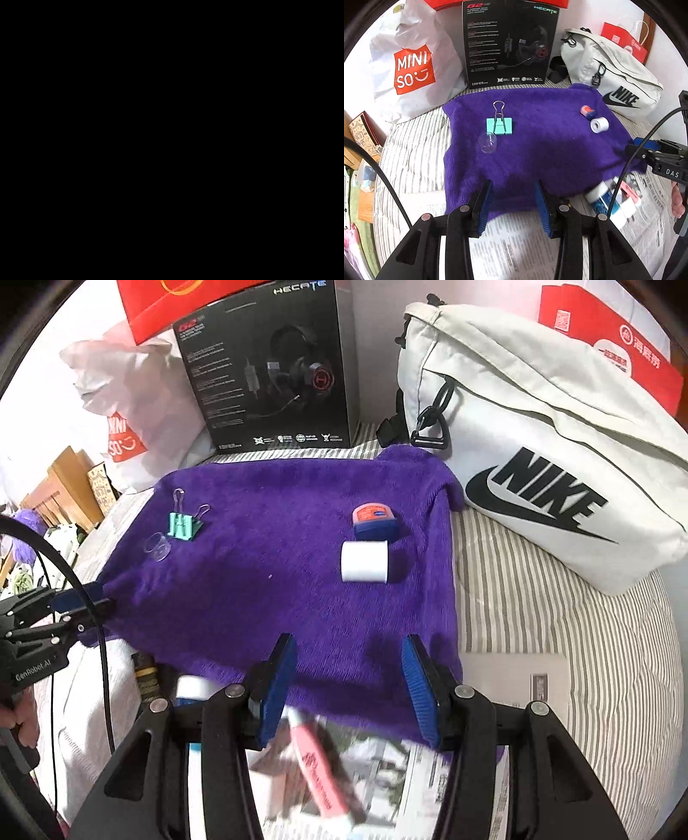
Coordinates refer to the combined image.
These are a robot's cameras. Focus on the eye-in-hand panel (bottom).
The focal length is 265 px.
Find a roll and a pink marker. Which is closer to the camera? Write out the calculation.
Roll: at (365, 563), depth ≈ 17.9 cm
Pink marker: at (321, 775), depth ≈ 11.8 cm
Compare the depths: 11.8 < 17.9
Closer: pink marker
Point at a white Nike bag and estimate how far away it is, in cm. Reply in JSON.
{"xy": [538, 452], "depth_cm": 14.1}
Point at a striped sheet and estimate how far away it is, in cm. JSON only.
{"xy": [538, 603], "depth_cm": 17.6}
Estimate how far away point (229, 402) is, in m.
0.264
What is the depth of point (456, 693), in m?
0.074
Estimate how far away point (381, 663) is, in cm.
16.0
